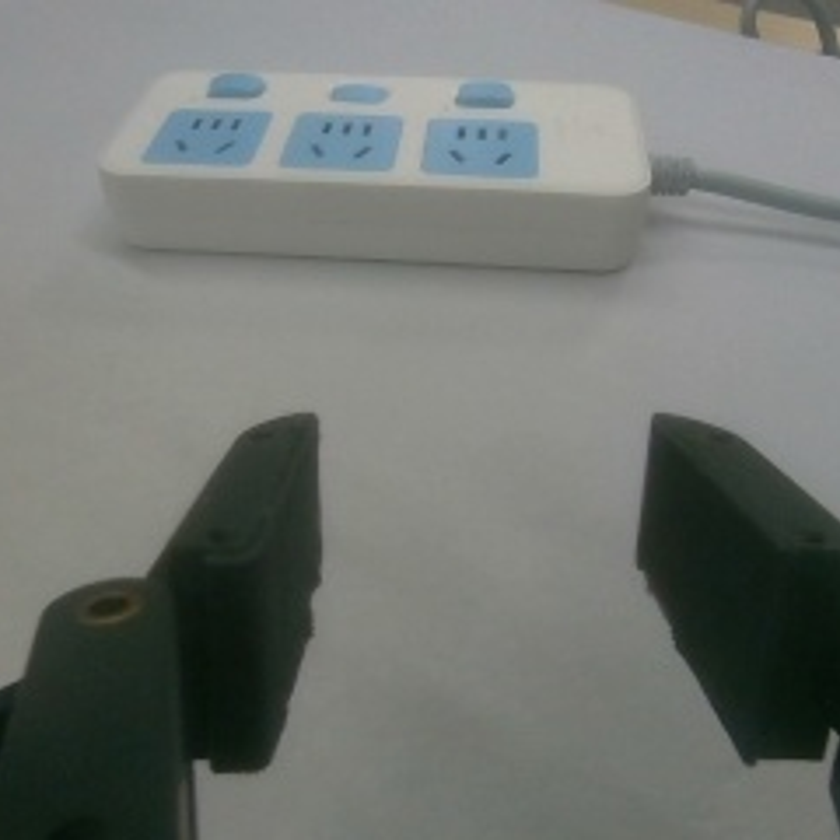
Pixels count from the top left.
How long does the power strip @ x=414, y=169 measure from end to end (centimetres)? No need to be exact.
Maybe 16 cm.
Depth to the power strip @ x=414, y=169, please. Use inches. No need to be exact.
9 in or so.
